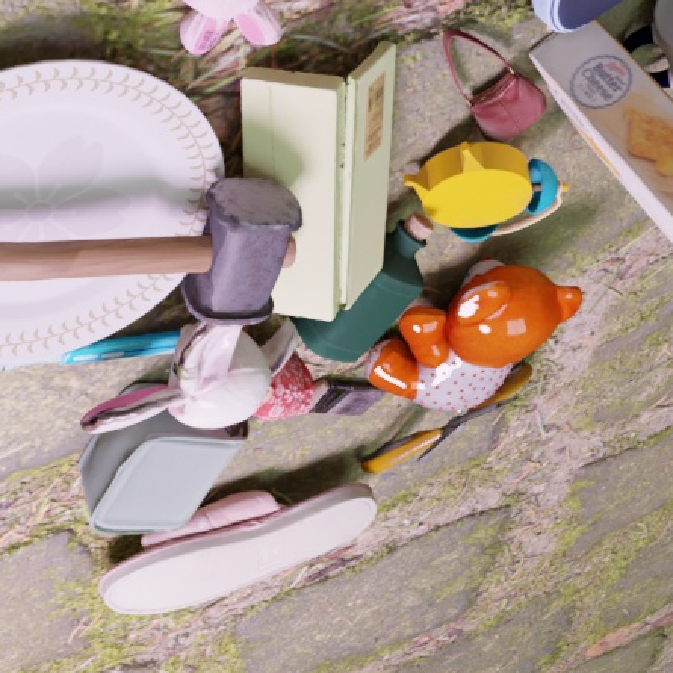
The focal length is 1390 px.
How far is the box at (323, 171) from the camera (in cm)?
94.9
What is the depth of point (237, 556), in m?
1.269
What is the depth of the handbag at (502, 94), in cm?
100.5
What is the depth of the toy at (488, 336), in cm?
120.6
